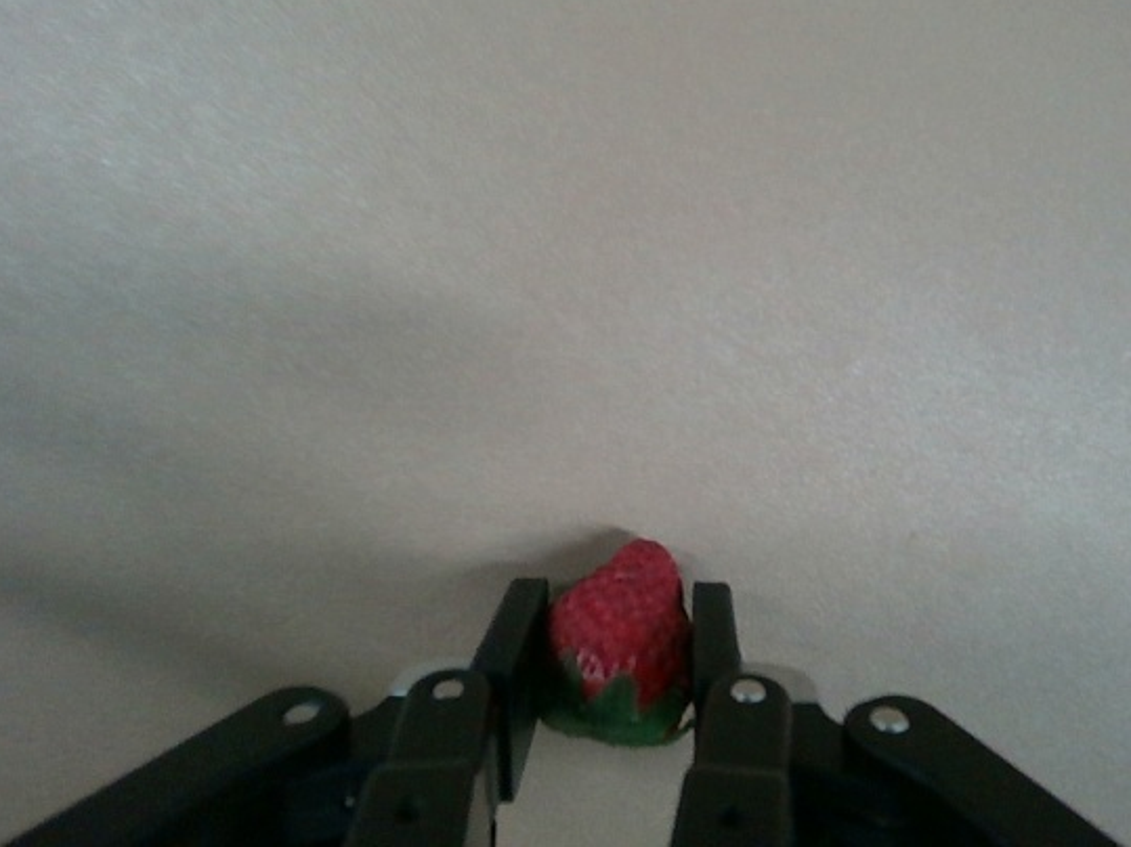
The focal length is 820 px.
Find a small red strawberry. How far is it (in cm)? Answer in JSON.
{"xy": [617, 625], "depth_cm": 13.7}
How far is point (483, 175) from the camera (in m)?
0.17
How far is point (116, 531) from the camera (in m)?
0.15
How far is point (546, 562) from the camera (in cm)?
16.4
